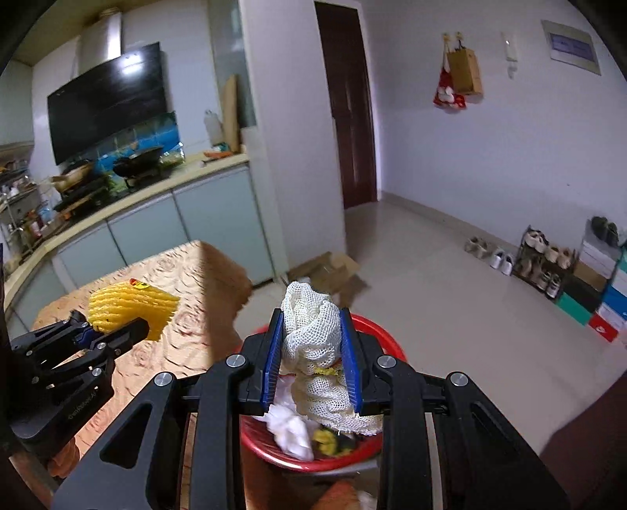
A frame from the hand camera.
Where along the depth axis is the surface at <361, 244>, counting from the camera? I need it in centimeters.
The camera is 169.6 cm from the surface at <361, 244>.
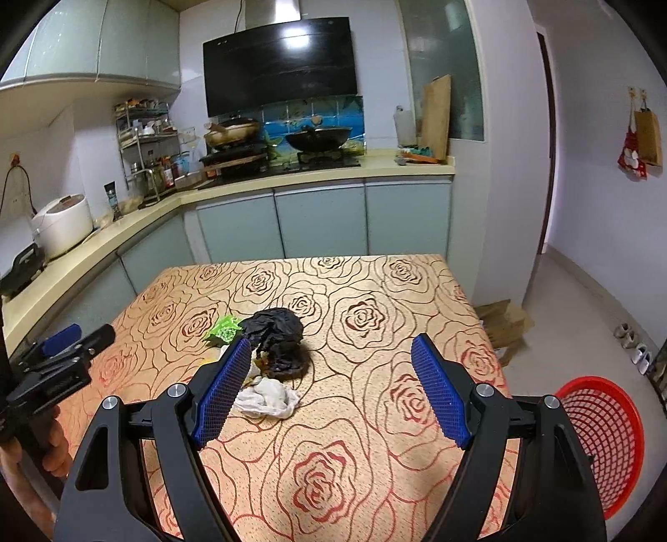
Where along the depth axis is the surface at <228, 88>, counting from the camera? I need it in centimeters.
The camera is 106.6 cm from the surface at <228, 88>.
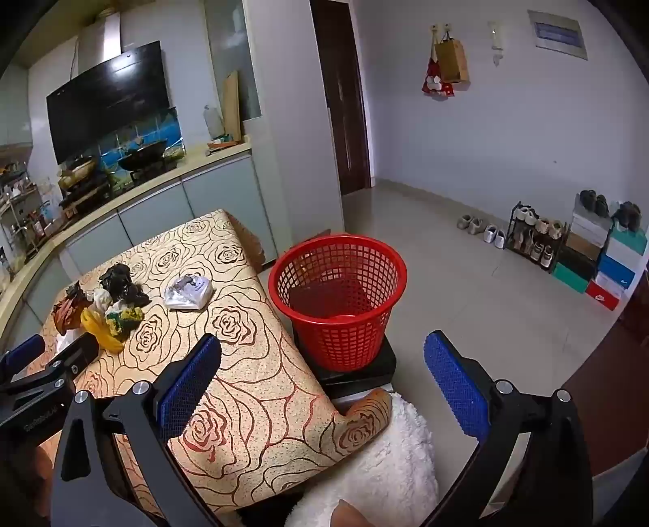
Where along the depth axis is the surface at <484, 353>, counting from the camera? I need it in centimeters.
The camera is 85.0 cm from the surface at <484, 353>.
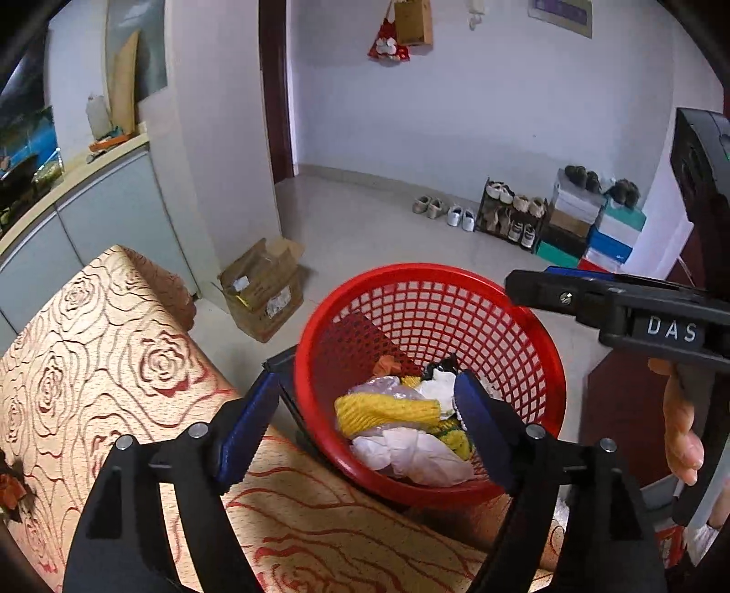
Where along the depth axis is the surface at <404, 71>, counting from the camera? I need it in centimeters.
The camera is 127.8 cm from the surface at <404, 71>.
